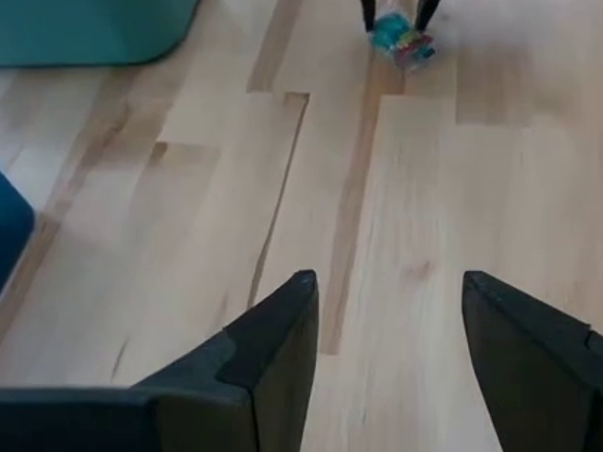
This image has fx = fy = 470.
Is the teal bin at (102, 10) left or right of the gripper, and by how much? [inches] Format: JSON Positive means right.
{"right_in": -6.2}

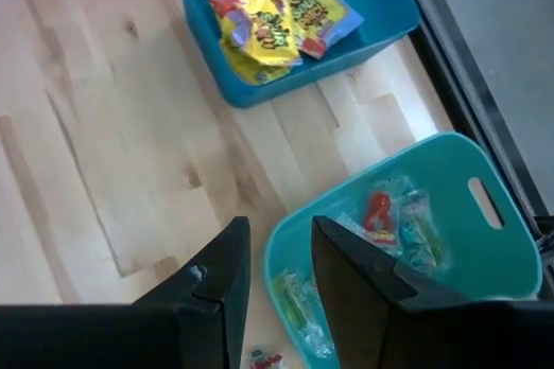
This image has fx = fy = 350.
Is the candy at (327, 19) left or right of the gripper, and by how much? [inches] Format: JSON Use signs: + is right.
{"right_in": 2.3}

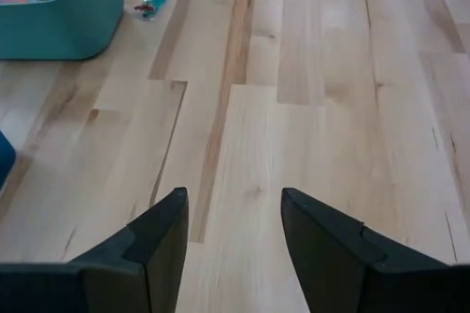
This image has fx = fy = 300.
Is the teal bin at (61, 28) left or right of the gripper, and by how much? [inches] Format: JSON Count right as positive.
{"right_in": -6.0}

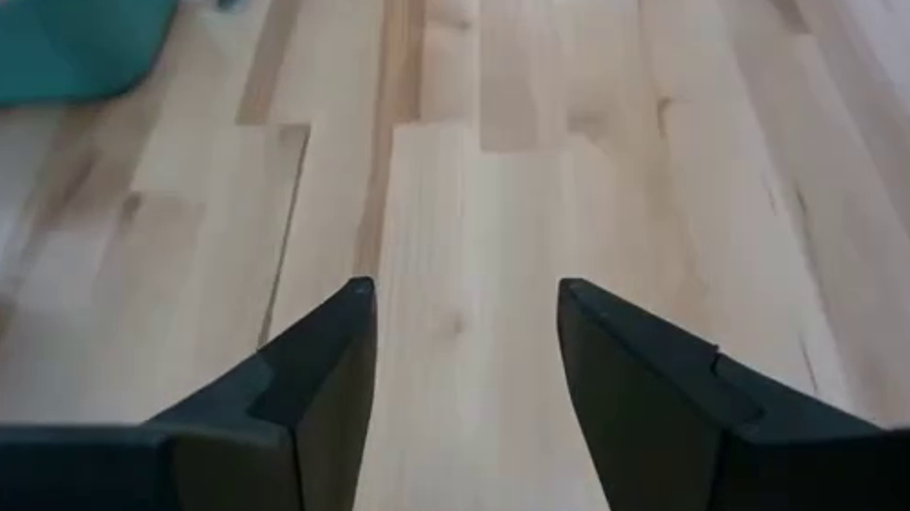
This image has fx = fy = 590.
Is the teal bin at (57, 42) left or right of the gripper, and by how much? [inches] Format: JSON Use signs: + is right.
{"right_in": -7.4}

